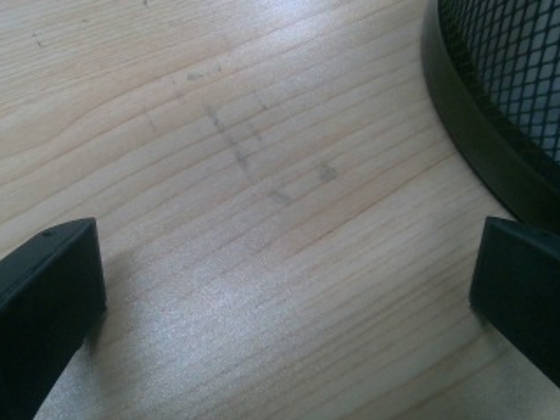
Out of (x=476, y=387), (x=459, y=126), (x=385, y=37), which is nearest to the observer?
(x=476, y=387)

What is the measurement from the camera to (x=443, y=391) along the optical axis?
0.100m

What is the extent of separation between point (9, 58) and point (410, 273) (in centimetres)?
15.9

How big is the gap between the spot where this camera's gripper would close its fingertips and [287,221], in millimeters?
5

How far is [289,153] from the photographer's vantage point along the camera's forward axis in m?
0.125

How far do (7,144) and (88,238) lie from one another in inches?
2.77

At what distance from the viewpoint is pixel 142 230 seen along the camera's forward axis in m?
0.111

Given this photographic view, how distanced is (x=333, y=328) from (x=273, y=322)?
0.053ft

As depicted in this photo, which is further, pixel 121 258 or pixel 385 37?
pixel 385 37

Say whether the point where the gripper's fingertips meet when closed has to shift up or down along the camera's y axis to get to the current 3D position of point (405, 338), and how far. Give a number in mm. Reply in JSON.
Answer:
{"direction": "down", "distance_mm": 27}

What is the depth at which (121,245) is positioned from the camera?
0.355ft

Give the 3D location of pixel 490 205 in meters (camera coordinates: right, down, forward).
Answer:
(0.064, -0.001, 0.122)

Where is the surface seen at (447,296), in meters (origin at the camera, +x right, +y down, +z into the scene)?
(0.046, 0.024, 0.110)

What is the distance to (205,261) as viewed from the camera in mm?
108

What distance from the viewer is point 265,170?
0.122 metres

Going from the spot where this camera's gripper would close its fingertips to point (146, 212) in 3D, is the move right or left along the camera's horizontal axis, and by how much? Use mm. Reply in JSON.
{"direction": "left", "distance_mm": 40}

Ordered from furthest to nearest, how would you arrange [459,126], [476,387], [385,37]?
1. [385,37]
2. [459,126]
3. [476,387]

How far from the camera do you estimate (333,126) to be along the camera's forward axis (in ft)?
0.428

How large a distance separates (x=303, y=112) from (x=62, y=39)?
97 mm

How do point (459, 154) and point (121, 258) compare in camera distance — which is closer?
point (121, 258)

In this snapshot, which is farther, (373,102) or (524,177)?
(373,102)

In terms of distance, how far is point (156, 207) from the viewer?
0.374 ft

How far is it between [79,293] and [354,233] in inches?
2.99

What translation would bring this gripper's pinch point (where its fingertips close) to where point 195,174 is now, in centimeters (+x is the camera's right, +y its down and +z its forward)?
(-2.7, -1.9, 0.6)

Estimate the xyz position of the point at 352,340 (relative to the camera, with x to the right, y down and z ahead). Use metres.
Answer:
(0.019, 0.035, 0.103)

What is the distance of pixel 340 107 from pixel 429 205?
1.74 inches

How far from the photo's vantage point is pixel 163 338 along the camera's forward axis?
0.325ft
